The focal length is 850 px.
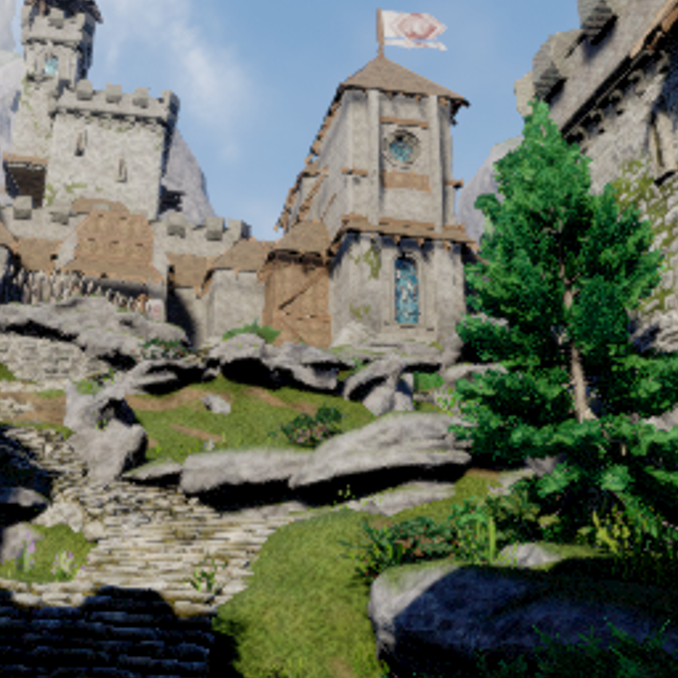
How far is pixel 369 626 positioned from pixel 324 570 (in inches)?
59.8

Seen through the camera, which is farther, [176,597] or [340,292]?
[340,292]

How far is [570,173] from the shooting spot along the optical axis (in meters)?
16.1

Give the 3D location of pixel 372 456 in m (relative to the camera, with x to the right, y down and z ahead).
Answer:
(0.60, 2.67, 19.62)

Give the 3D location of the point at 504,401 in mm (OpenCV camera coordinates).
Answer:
(2430, 988, 14068)

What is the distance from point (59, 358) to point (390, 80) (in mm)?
26017

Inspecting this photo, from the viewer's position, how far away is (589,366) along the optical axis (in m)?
15.4

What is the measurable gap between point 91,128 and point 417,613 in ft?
229

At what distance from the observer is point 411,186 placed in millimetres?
47279

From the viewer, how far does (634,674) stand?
5243 millimetres

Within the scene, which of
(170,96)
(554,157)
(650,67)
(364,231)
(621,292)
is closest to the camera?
(621,292)

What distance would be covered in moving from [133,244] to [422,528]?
3834 cm

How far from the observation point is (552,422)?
14.3m

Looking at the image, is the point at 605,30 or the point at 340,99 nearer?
the point at 605,30

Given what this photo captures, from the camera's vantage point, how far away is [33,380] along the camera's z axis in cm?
3465

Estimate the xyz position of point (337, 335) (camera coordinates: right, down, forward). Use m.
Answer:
(-0.35, -0.16, 43.85)

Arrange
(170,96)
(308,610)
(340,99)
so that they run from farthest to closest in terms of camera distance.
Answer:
(170,96) > (340,99) > (308,610)

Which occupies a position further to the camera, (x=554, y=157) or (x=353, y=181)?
(x=353, y=181)

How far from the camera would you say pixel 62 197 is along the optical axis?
2734 inches

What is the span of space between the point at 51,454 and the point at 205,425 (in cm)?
640

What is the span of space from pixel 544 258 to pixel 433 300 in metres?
30.0

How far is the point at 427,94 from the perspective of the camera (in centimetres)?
4939

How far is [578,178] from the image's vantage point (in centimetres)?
1588
